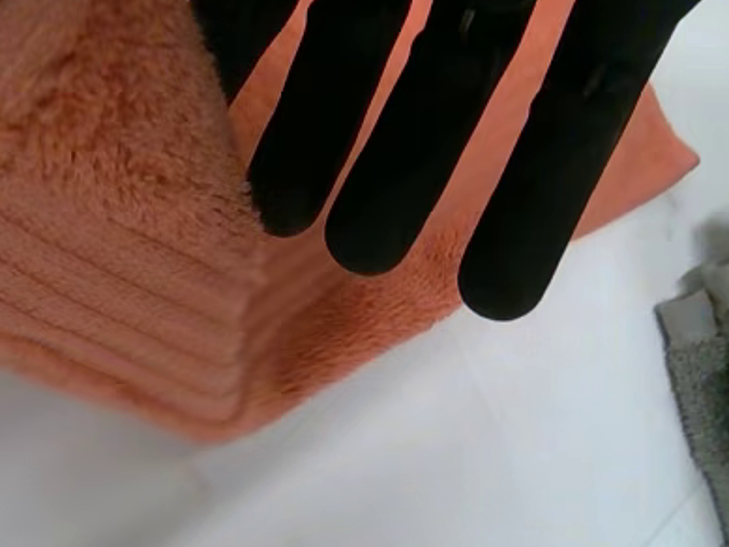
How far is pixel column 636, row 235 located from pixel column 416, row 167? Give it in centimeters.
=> 23.0
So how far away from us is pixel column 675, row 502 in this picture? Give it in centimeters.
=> 31.3
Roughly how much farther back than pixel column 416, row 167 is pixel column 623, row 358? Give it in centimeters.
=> 18.1
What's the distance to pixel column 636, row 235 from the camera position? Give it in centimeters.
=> 33.6
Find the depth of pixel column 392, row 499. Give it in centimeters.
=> 23.1
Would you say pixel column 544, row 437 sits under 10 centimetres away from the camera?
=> No.
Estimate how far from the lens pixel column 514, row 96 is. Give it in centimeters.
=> 30.3
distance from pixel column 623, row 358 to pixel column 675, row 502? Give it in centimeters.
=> 6.3
